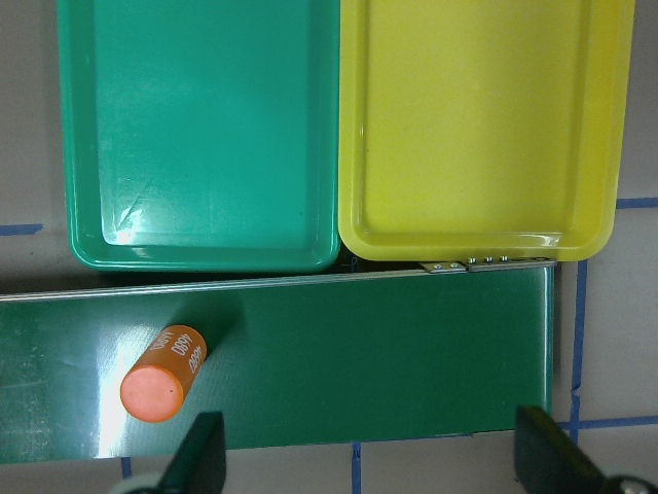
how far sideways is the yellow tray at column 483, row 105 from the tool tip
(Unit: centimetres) 13.5 cm right.
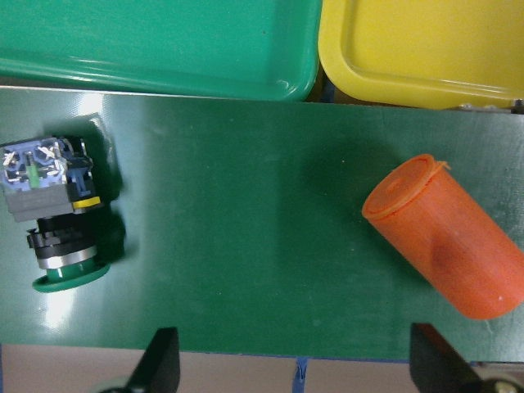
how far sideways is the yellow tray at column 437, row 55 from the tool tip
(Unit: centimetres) 11.3 cm right.
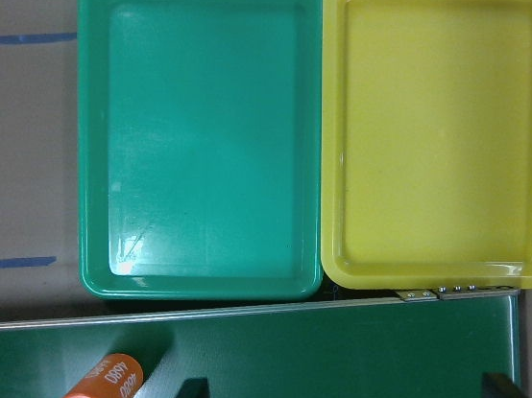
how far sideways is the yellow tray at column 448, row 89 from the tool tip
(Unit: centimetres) 13.9 cm right.
